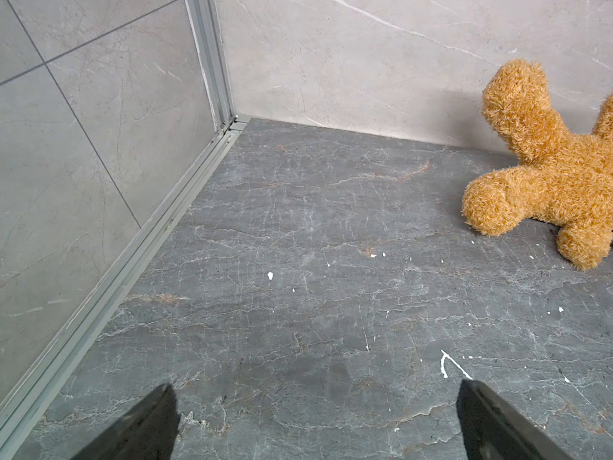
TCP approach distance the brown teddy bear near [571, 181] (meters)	0.288
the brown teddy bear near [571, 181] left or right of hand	right
